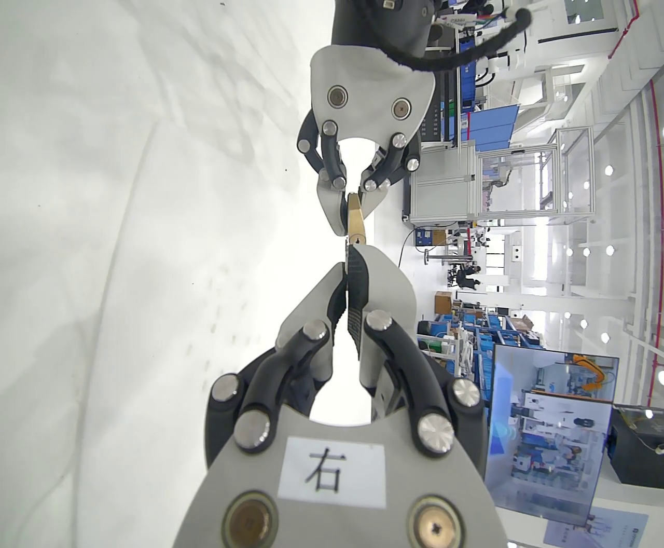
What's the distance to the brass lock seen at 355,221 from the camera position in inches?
6.8
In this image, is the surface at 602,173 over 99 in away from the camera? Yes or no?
yes
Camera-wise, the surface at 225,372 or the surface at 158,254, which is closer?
surface at 158,254
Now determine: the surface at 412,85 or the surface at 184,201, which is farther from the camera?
surface at 184,201
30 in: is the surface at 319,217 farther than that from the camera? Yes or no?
no
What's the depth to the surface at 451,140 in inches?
104.5
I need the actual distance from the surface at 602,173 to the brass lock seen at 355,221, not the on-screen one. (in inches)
309.2
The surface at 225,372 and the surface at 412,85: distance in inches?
9.8
